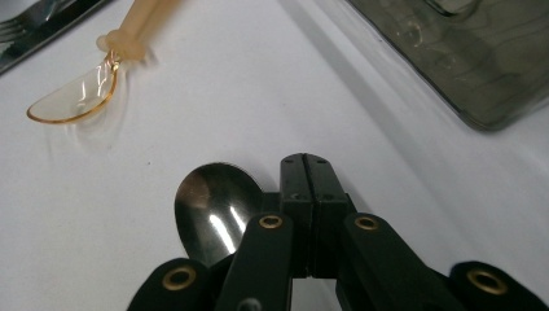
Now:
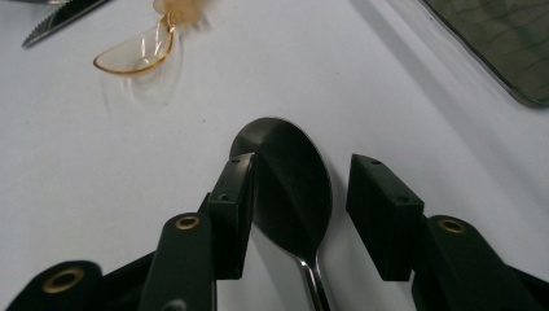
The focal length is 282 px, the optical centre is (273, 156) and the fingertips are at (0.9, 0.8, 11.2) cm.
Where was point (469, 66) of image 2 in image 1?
[418, 89]
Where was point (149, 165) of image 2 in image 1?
[91, 215]
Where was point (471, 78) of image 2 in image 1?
[422, 102]
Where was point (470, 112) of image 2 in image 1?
[420, 139]
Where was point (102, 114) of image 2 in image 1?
[45, 163]
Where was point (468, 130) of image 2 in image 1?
[417, 159]
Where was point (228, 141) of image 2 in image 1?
[173, 186]
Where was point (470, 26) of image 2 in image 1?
[417, 49]
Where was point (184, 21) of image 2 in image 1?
[129, 58]
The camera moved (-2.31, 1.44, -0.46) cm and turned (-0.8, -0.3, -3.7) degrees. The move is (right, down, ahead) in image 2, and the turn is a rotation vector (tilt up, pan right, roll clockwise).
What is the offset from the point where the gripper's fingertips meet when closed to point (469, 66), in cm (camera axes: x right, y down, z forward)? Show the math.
In image 1: (418, 89)
Lens distortion: small
Corrected for the turn = (418, 89) rotated by (0.8, 0.3, 3.7) degrees = (425, 94)
Disparity in x = 425 - 469 = -44 px
Pixels from centre = 425 - 273 = 152 px
Depth = (focal length * move right - pixels from centre * move ahead) / disparity = (282 * (-2.31) - 152 * (-0.46)) / (-44) = (-651.42 - (-69.92)) / (-44) = -581.5 / (-44) = 13.2 cm
Right of the camera ~ 9.3 cm
Down from the camera ~ -4.3 cm
From the fingertips = (right, down, depth) - fingertips = (9.3, -4.3, 13.2) - (0.9, 0.8, 11.2) = (8.4, -5.1, 2.0) cm
Between the fingers? no
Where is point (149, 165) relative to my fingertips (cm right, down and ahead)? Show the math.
In image 1: (91, 215)
Lens distortion: small
Corrected for the turn = (91, 215) rotated by (0.8, 0.3, 3.7) degrees = (90, 199)
Disparity in x = 90 - 149 = -59 px
Pixels from centre = 90 - 273 = -183 px
Depth = (focal length * move right - pixels from centre * move ahead) / disparity = (282 * (-2.31) - (-183) * (-0.46)) / (-59) = (-651.42 - 84.18) / (-59) = -735.6 / (-59) = 12.5 cm
Right of the camera = (x - centre x) * depth / focal length = (149 - 273) * 12.5 / 282 = -5.5 cm
Down from the camera = (y - centre y) * depth / focal length = (165 - 156) * 12.5 / 282 = 0.4 cm
From the fingertips = (right, down, depth) - fingertips = (-5.5, 0.4, 12.5) - (0.9, 0.8, 11.2) = (-6.4, -0.4, 1.3) cm
Between the fingers? no
